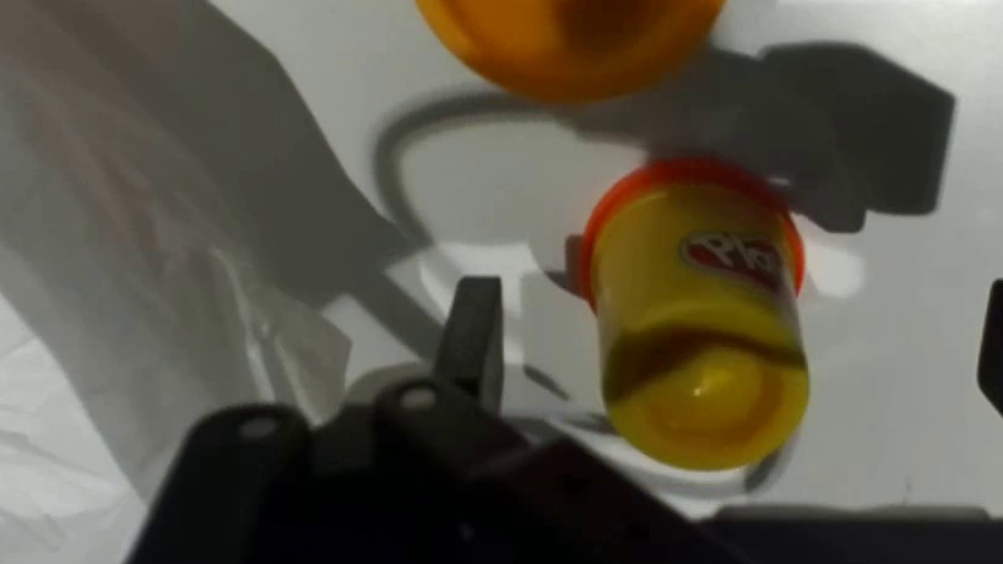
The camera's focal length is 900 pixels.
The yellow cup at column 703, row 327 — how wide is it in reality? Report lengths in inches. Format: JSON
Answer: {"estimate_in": 1.5}
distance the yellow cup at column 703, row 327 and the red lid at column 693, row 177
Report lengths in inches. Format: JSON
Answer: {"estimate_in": 2.0}
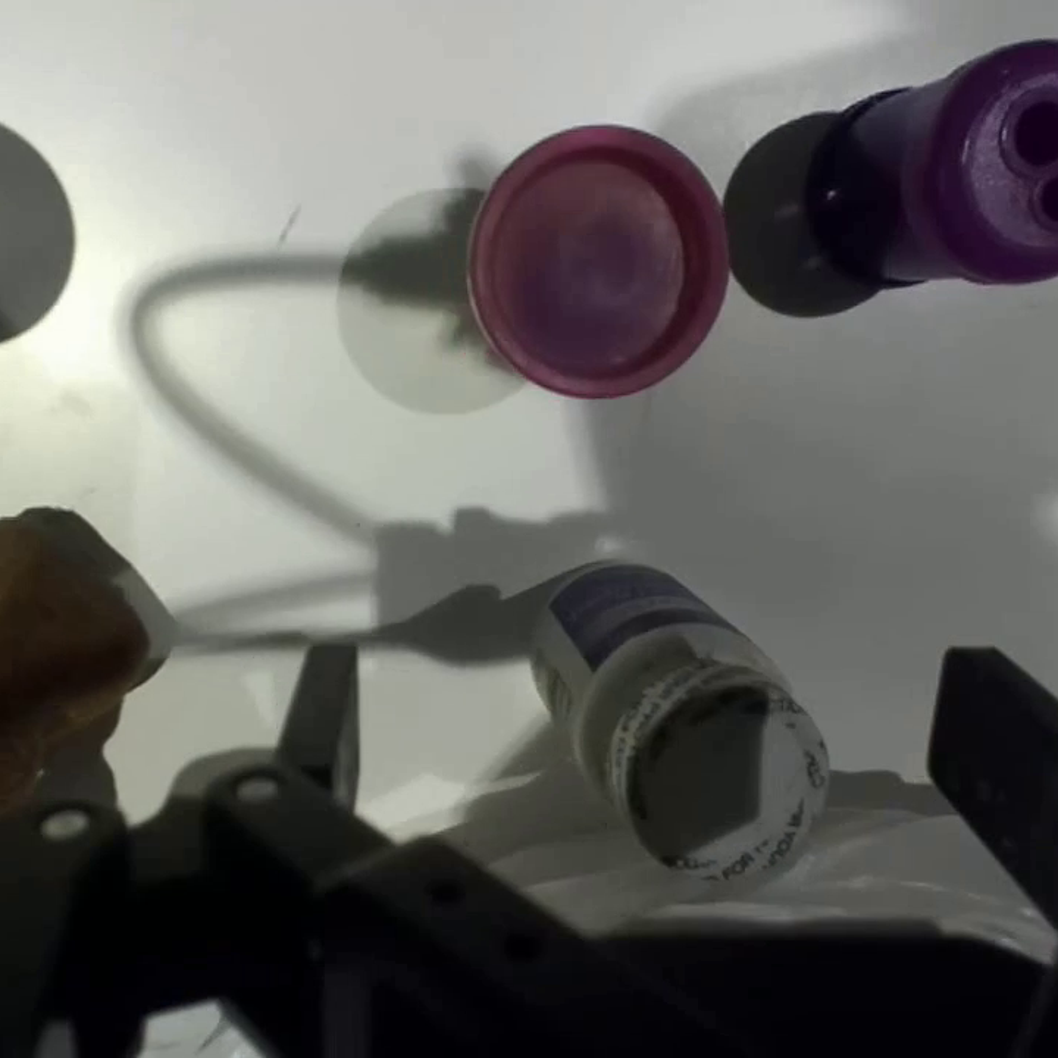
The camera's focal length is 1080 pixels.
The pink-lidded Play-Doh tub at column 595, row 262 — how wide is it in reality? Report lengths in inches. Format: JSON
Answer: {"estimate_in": 2.0}
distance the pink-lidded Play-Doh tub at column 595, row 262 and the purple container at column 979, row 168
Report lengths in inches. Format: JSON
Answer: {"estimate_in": 3.0}
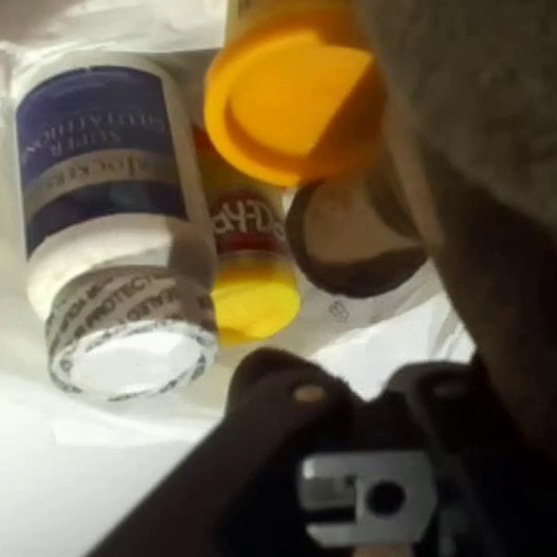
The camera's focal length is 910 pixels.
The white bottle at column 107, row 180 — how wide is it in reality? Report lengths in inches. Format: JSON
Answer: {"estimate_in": 1.7}
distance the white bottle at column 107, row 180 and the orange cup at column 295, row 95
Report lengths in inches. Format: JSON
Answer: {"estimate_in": 2.1}
